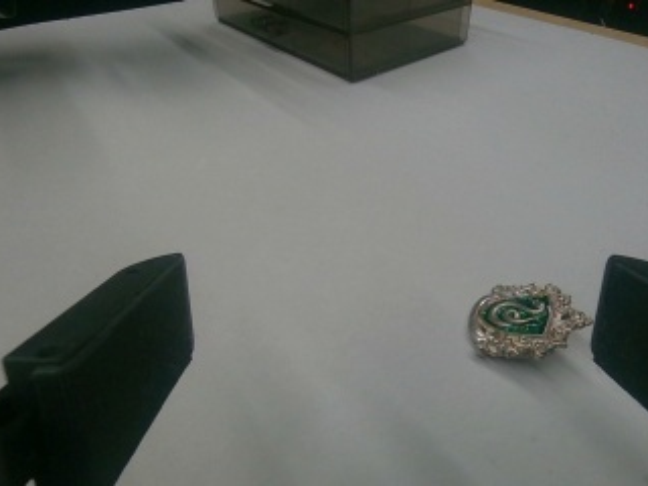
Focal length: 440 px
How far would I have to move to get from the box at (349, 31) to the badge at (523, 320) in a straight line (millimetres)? Estimated: 247 mm.
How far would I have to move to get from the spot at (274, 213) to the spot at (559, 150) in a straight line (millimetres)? Estimated: 169 mm.
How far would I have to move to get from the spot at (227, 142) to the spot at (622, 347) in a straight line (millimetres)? Estimated: 236 mm.
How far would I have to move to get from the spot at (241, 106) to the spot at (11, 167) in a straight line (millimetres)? Estimated: 143 mm.
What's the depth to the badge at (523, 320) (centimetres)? Depth: 15 cm.
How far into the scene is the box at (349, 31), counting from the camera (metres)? 0.31 m or so.
